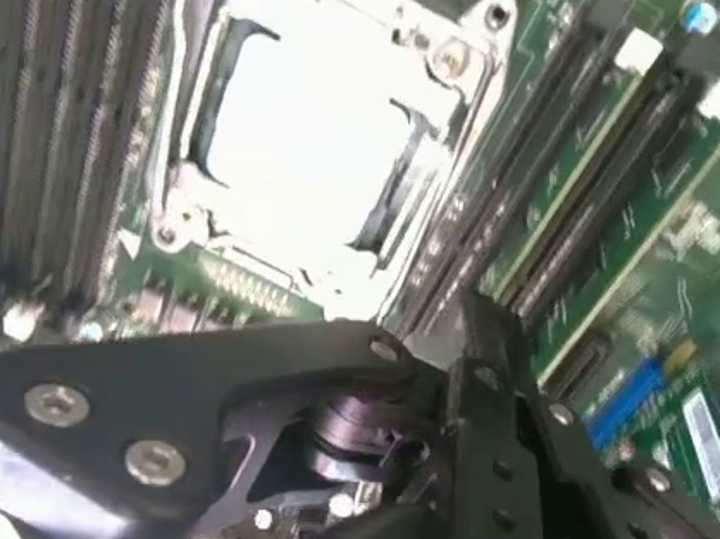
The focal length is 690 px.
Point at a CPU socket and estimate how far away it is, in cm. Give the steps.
Pixel: (343, 100)
Opposite edges: (192, 93), (463, 166)
Span in the image = √((463 - 192)² + (166 - 93)²) = 281 px
Actual span ≈ 7.0 cm
Depth = focal length · actual span / span in the image = 690 · 7.0 / 281 = 17.2 cm
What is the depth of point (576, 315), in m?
0.17
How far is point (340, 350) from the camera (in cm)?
11.4
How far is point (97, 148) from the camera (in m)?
0.18
